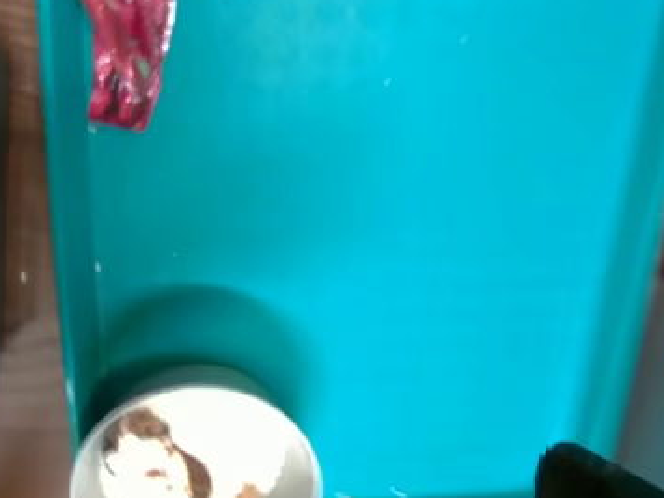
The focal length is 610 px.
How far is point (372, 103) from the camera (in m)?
0.290
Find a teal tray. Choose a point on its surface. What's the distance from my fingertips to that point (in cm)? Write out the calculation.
Where the fingertips would meet: pixel (243, 466), depth ≈ 9.5 cm
Teal tray: pixel (366, 232), depth ≈ 31.0 cm
Forward = object depth - fingertip depth = 31.0 - 9.5 = 21.5 cm
Right of the fingertips ≈ 6.1 cm
Down from the fingertips ≈ -4.4 cm
Distance = √(forward² + right² + down²) = √(21.5² + 6.1² + (-4.4)²) = 22.8 cm
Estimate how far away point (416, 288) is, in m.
0.323
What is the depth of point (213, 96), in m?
0.281
